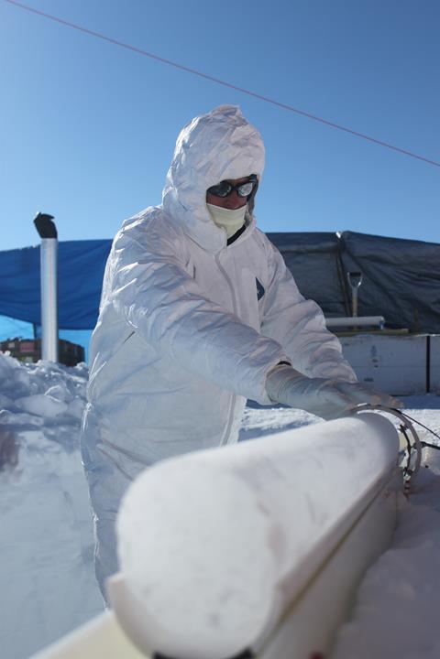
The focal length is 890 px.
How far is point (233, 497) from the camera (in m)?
1.146
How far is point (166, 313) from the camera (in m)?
1.855
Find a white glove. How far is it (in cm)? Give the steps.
Position in the image: (321, 393)
Edges: (266, 385), (401, 405)
Size in the image = √((401 - 266)² + (405 - 385)²) = 136 px
Real size ≈ 27.2 cm
Distance from the camera = focal length × real size / size in the image = 890 × 27.2 / 136 = 178.0 cm
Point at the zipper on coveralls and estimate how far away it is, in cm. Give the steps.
Position in the image: (234, 309)
Edges: (219, 253), (226, 443)
Size in the image = √((226 - 219)² + (443 - 253)²) = 190 px
Real size ≈ 49.3 cm
Distance from the camera = focal length × real size / size in the image = 890 × 49.3 / 190 = 230.9 cm
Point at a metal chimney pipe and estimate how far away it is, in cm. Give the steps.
Position in the image: (49, 286)
Edges: (47, 214), (50, 361)
Size in the image = √((50 - 47)² + (361 - 214)²) = 147 px
Real size ≈ 73.3 cm
Distance from the camera = focal length × real size / size in the image = 890 × 73.3 / 147 = 443.8 cm
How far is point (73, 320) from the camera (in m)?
5.798
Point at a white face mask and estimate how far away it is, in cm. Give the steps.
Position in the image: (227, 218)
Edges: (206, 206), (243, 223)
Size in the image = √((243 - 206)² + (223 - 206)²) = 41 px
Real size ≈ 10.2 cm
Distance from the camera = focal length × real size / size in the image = 890 × 10.2 / 41 = 221.4 cm
